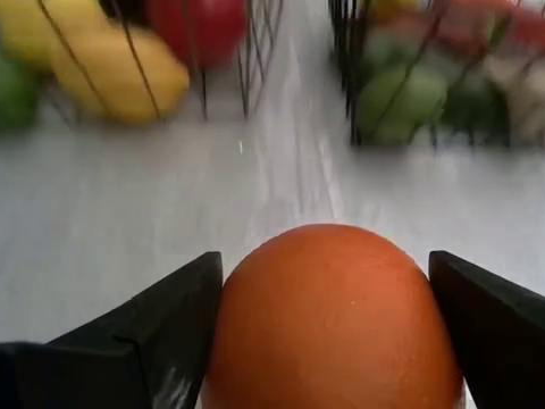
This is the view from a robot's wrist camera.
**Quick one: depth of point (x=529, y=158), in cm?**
Looks like 25.9 centimeters.

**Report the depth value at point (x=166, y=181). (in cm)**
About 23.8 centimeters.

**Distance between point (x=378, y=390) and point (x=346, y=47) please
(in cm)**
Approximately 26.2 centimeters.

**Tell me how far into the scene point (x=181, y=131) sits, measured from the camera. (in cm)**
Approximately 25.8 centimeters.

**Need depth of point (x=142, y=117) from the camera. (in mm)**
About 246 millimeters from the camera.

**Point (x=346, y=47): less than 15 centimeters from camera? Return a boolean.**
False

